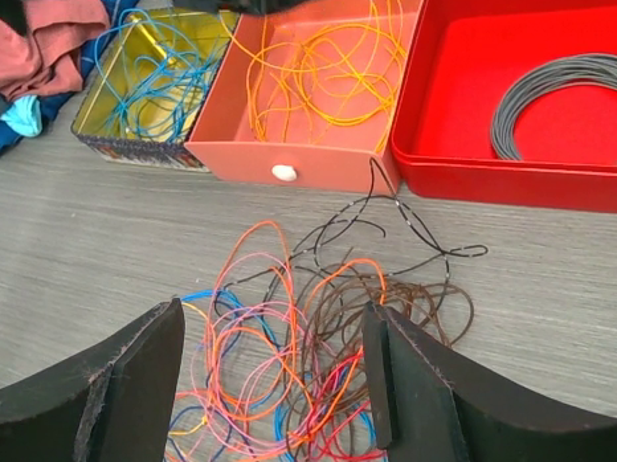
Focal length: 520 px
extra depth of the spot at pixel <560, 27> over the spot at pixel <514, 368> (centimetres) = 9.3
extra depth of the spot at pixel <548, 12> over the spot at pixel <577, 434> (centimetres) = 40.7
extra depth of the spot at pixel <381, 80> over the spot at pixel <411, 376> (centimetres) = 38.7
the spot at pixel <453, 101> observed depth (centimetres) = 45.2
Distance (the spot at pixel <560, 27>, the spot at pixel <548, 12>) (centimetres) = 1.9
